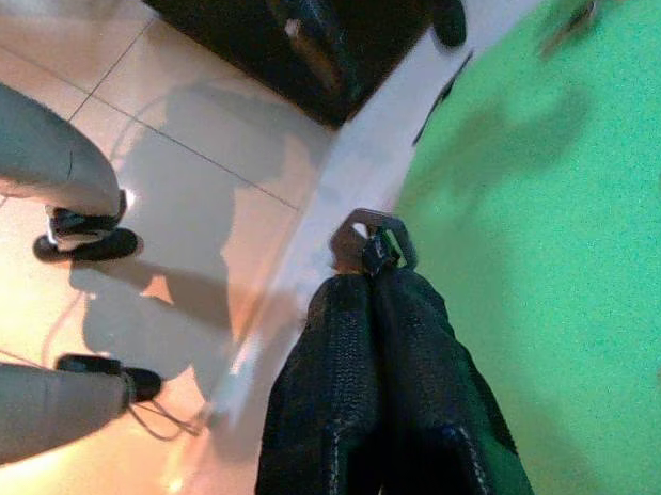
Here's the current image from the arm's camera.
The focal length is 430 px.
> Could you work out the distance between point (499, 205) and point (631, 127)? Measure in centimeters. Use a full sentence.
The segment joining point (499, 205) and point (631, 127) has a length of 9.2 cm.
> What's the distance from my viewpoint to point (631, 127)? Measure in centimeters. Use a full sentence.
Relative to the camera, point (631, 127) sits at a depth of 22.9 cm.
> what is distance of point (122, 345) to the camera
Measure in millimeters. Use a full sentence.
The range from the camera to point (122, 345) is 751 mm.
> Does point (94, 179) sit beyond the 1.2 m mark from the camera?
No.
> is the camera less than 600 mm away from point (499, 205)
Yes.
